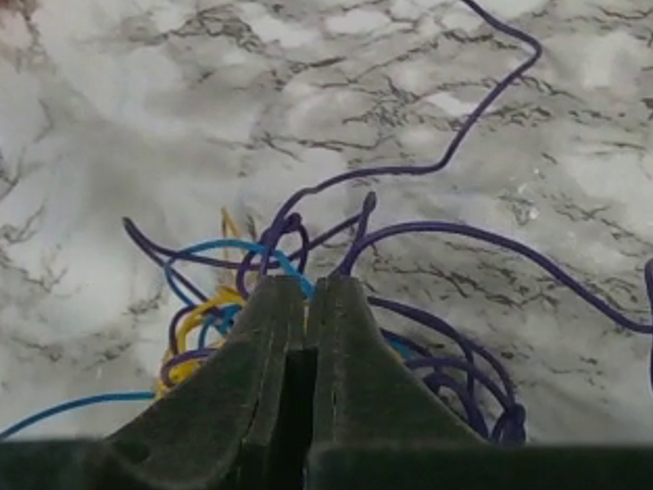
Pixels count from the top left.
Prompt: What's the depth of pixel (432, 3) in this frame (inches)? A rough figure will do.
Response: 10 inches from the camera.

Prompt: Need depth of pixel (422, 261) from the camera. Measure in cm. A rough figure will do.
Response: Close to 23 centimetres.

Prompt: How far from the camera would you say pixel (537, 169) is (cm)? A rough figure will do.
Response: It's 22 centimetres away.

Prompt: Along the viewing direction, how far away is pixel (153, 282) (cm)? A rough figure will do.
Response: Roughly 29 centimetres.

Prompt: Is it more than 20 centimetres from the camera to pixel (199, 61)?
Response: yes

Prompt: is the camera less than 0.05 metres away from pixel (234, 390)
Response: no

